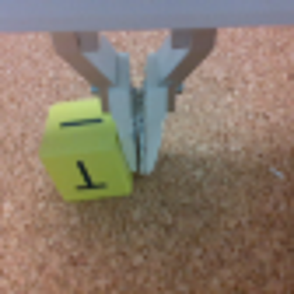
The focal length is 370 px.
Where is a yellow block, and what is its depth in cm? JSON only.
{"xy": [78, 148], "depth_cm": 15.5}
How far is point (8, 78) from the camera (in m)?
0.260
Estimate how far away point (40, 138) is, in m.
0.215
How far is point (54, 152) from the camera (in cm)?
15.6
